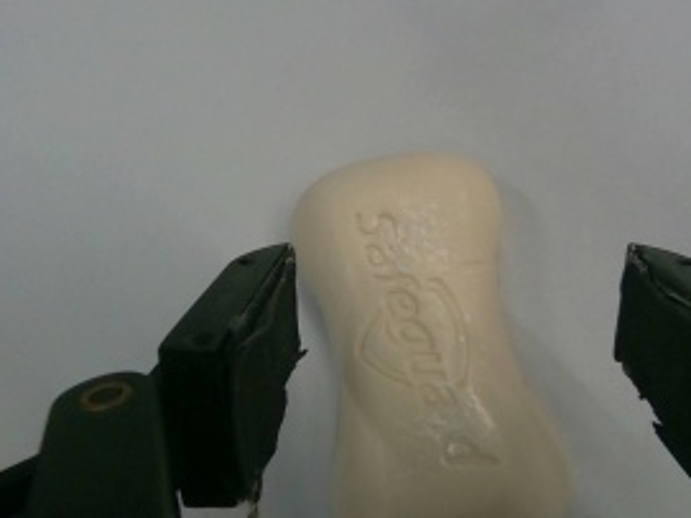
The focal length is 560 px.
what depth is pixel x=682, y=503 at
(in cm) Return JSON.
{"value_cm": 12.6}
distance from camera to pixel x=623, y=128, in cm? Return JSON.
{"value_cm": 15.3}
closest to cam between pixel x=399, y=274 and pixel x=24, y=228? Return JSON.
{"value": "pixel x=399, y=274"}
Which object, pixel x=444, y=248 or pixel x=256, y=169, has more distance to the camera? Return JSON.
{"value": "pixel x=256, y=169"}
